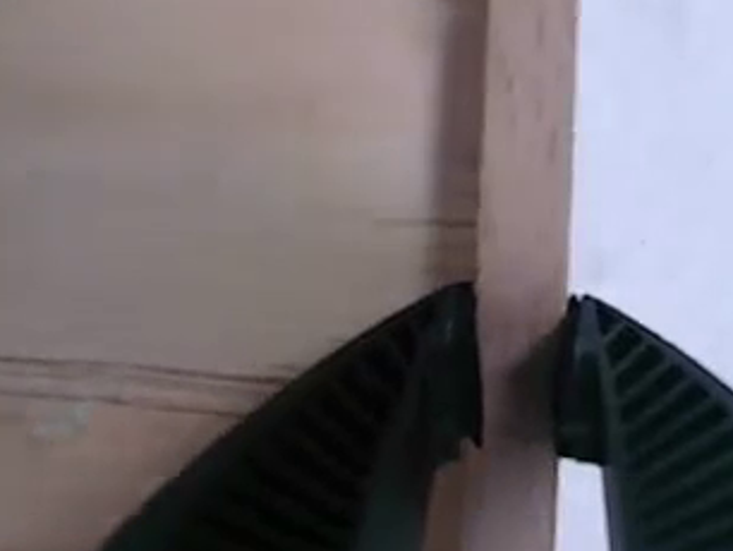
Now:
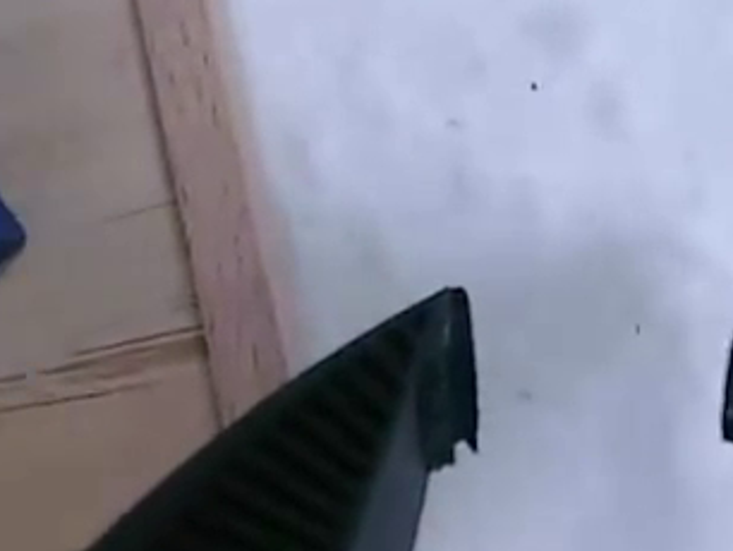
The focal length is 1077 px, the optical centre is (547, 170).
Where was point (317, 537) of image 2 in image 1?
on the gripper
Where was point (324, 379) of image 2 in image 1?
on the gripper
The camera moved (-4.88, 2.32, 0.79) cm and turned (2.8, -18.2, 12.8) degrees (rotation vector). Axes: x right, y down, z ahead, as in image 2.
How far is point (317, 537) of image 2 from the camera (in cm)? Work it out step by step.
Same point in image 1: it moves with the camera, so can't triangulate
Estimated depth ≈ 9.1 cm
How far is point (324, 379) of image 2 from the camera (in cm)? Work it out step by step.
Same point in image 1: it moves with the camera, so can't triangulate
Estimated depth ≈ 11.1 cm
